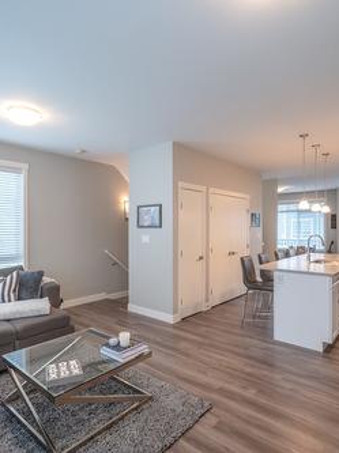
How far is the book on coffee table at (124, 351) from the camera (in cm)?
224.8
